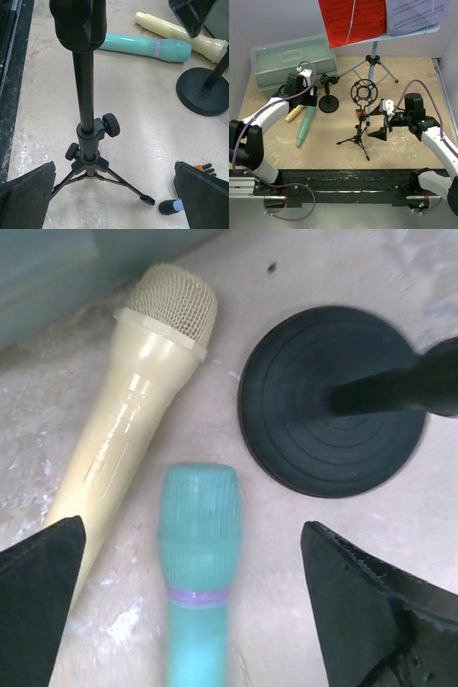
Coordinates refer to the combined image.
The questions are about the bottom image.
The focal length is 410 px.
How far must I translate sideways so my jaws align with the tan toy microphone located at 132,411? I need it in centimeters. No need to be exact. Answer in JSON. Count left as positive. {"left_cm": 3}
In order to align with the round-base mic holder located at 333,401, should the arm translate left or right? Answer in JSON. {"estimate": "right"}
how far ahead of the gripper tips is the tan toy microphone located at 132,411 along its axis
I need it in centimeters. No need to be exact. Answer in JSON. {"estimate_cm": 7}
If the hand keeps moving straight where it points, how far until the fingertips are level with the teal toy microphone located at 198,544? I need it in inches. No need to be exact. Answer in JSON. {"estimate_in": 1}
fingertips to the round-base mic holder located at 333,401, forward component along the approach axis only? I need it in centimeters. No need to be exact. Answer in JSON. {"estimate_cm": 9}
